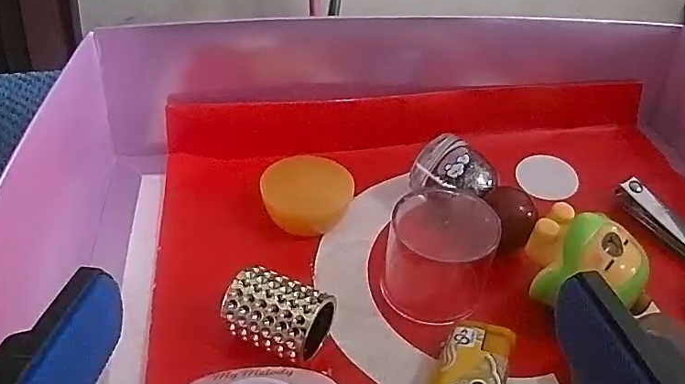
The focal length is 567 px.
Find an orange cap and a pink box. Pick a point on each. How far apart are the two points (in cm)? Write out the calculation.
Orange cap: at (305, 195), depth ≈ 22.1 cm
Pink box: at (37, 195), depth ≈ 16.0 cm
Difference across the image ≈ 8.3 cm
Depth difference = 22.1 - 16.0 = 6.1 cm
Distance = sqrt(difference across the image^2 + depth difference^2) = sqrt(8.3^2 + 6.1^2) = 10.3 cm
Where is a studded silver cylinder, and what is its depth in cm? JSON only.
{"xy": [275, 318], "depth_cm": 16.4}
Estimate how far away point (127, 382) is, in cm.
16.0
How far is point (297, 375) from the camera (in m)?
0.146
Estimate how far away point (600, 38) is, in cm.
27.0
